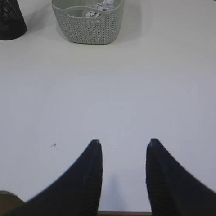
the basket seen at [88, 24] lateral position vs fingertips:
Left by 65 mm
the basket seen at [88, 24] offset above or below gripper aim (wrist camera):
Up by 22 mm
